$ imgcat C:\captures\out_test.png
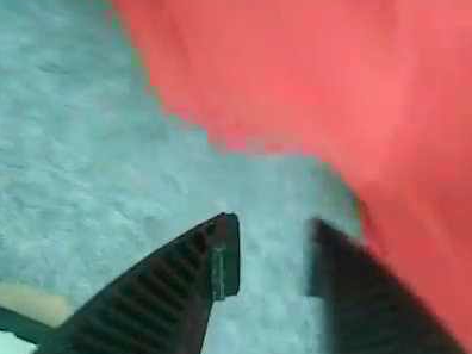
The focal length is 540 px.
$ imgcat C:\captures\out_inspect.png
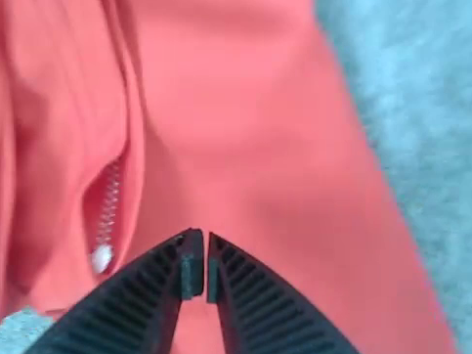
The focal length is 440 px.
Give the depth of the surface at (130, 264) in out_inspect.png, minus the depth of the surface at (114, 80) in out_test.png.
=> -2.2 inches
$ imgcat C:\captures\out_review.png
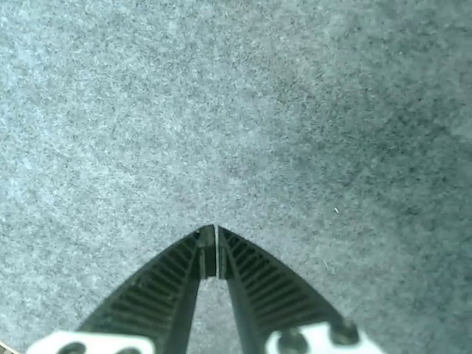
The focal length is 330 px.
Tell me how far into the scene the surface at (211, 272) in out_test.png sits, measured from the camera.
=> 4.7 inches
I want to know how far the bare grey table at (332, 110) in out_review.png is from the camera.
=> 7.7 inches
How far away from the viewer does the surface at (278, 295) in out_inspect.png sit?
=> 4.1 inches
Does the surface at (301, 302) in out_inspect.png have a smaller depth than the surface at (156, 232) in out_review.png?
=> Yes
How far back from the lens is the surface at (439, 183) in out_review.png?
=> 7.9 inches
